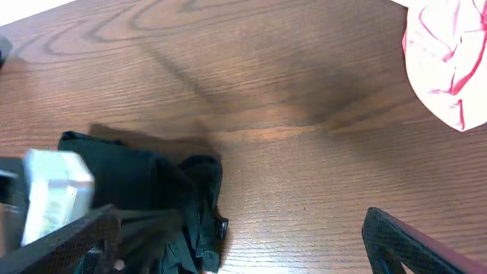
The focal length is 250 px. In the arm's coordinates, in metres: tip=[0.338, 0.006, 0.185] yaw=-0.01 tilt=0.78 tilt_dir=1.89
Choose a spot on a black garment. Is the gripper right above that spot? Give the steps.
Black garment: pixel (141, 183)
Where the gripper would land: (294, 217)
Error right in the image ≈ -0.165 m
Error up in the image ≈ 0.034 m
Image right, in the arm's axes = (cos(yaw), sin(yaw)) = (cos(-0.01), sin(-0.01)) = (1.000, -0.010)
Image up, in the arm's axes = (-sin(yaw), cos(yaw)) = (0.010, 1.000)
Move = error right · image right + error up · image up = -0.165 · (1.000, -0.010) + 0.034 · (0.010, 1.000) = (-0.165, 0.036) m
Target = tip + move = (0.338, 0.006) + (-0.165, 0.036) = (0.173, 0.042) m
Length of the move = √((-0.165)² + 0.036²) = 0.169 m
Lined up (within 0.02 m)? 0.169 ≥ 0.02, so no
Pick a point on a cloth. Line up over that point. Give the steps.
Cloth: pixel (445, 35)
Where the gripper would land: (294, 217)
Error right in the image ≈ 0.173 m
Error up in the image ≈ 0.190 m
Image right, in the arm's axes = (cos(yaw), sin(yaw)) = (cos(-0.01), sin(-0.01)) = (1.000, -0.010)
Image up, in the arm's axes = (-sin(yaw), cos(yaw)) = (0.010, 1.000)
Move = error right · image right + error up · image up = 0.173 · (1.000, -0.010) + 0.190 · (0.010, 1.000) = (0.175, 0.188) m
Target = tip + move = (0.338, 0.006) + (0.175, 0.188) = (0.513, 0.194) m
Length of the move = √(0.175² + 0.188²) = 0.257 m
Lined up already (within 0.02 m)? 0.257 ≥ 0.02, so no
